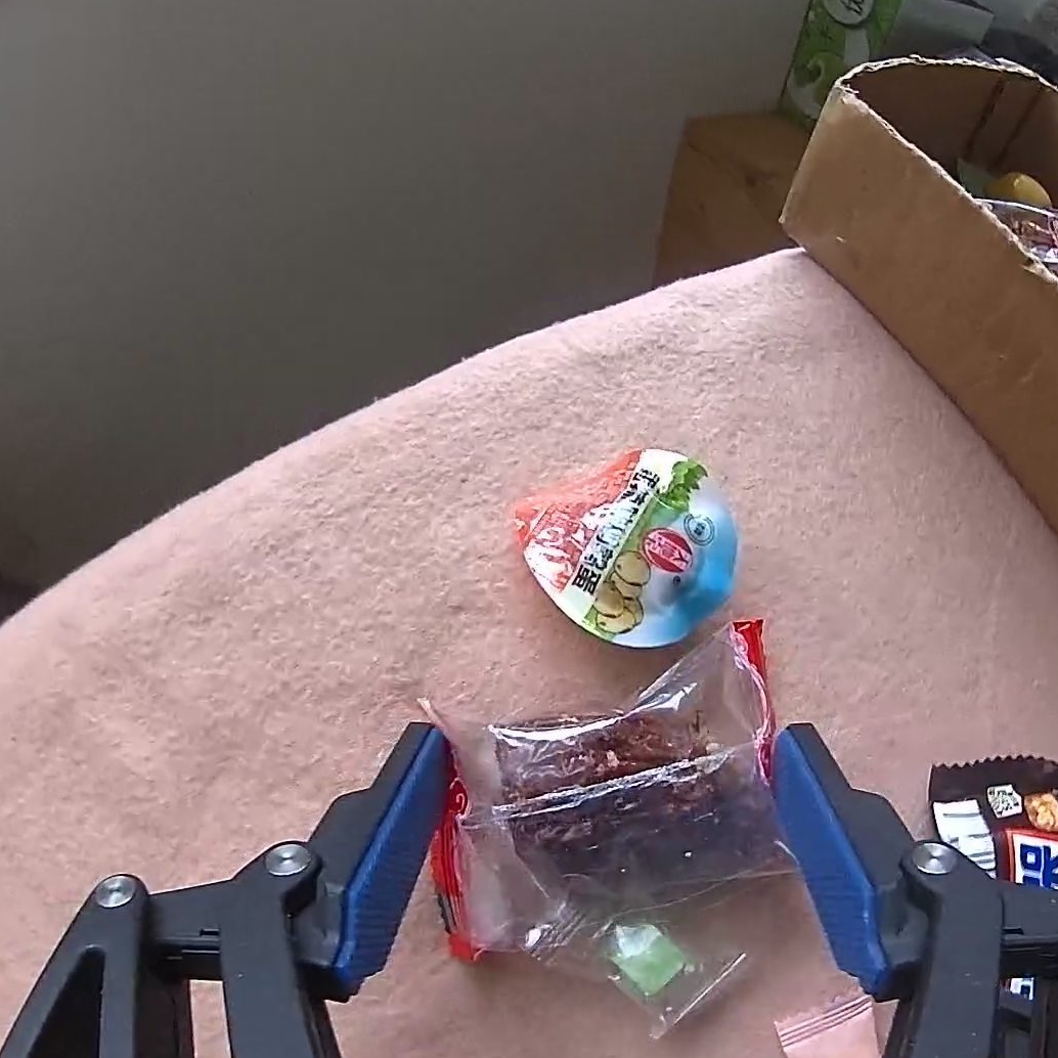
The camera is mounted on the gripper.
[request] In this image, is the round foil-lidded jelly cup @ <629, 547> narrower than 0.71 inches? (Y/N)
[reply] N
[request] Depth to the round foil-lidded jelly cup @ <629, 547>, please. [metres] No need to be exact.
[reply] around 0.12 metres
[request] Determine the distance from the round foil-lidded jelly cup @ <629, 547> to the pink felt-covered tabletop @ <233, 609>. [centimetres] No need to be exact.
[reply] around 9 centimetres
